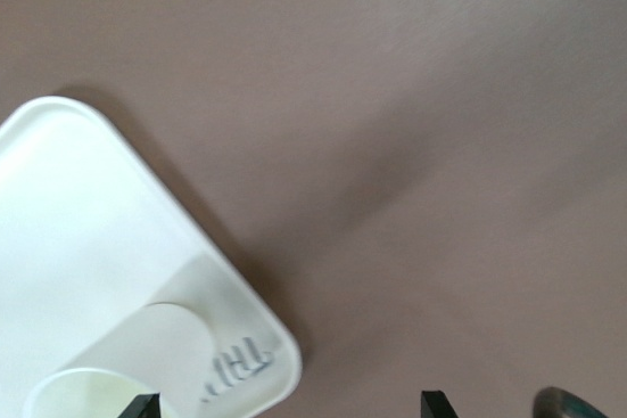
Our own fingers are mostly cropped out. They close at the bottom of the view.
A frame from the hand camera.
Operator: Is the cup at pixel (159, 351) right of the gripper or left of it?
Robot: I'm going with left.
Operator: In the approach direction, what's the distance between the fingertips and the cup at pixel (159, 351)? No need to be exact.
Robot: That'd be 6 centimeters.
